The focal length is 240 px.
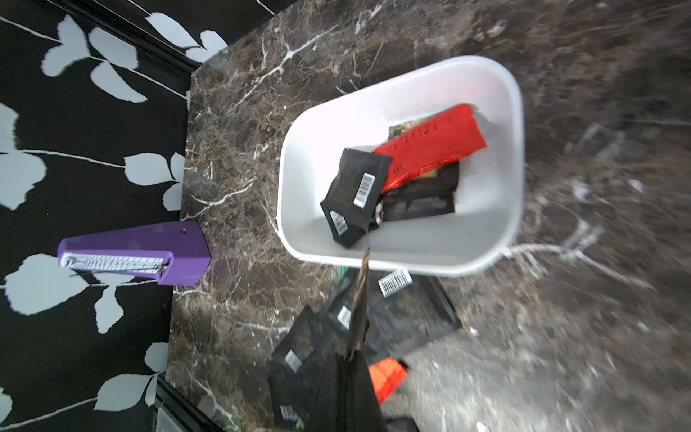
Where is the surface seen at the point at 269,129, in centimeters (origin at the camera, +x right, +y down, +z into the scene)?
(-12.5, -14.8, 41.9)

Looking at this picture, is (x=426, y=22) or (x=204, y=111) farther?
(x=204, y=111)

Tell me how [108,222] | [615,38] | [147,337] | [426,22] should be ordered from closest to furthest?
[615,38]
[426,22]
[108,222]
[147,337]

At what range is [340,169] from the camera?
309 mm

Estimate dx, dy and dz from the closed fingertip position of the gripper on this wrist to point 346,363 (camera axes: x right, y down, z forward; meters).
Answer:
(0.001, -0.005, -0.012)

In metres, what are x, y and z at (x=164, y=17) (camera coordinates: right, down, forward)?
(-0.357, -0.384, 0.487)

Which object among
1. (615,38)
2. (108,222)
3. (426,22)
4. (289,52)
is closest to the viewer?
(615,38)

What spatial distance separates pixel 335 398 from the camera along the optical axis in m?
0.067

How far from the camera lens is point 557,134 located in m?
0.207

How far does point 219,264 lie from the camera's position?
47.5 centimetres

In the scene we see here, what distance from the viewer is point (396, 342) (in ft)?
0.833

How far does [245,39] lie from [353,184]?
40.8 cm

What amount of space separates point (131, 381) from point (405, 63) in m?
0.793

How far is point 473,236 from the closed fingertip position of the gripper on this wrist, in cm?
18.7

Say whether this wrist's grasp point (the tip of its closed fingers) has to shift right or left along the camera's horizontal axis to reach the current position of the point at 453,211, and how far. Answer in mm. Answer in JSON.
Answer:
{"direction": "right", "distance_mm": 106}

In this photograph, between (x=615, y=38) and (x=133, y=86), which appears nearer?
(x=615, y=38)

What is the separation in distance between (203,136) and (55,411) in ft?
1.856

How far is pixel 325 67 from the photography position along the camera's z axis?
14.09 inches

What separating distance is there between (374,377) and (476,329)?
0.119 m

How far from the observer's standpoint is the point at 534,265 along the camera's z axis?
20.9 cm

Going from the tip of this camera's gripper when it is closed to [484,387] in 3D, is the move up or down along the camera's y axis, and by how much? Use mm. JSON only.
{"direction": "down", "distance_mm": 92}

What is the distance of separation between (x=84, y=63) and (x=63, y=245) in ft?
1.152

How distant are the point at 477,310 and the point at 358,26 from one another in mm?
358

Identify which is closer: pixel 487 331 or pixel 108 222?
pixel 487 331

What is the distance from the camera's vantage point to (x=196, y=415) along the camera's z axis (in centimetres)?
47.8

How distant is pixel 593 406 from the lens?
183 mm

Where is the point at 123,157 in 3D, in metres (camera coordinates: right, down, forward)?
(-0.473, -0.130, 0.525)
